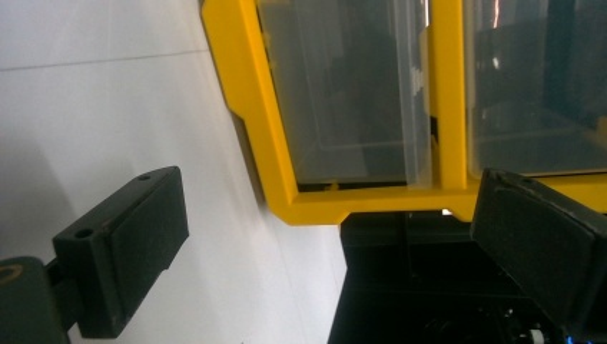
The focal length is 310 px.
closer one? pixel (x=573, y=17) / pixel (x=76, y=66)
pixel (x=76, y=66)

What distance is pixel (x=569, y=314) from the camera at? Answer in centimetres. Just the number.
6.5

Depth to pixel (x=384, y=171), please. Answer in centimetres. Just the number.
17.2

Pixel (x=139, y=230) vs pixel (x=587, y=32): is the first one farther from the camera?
no

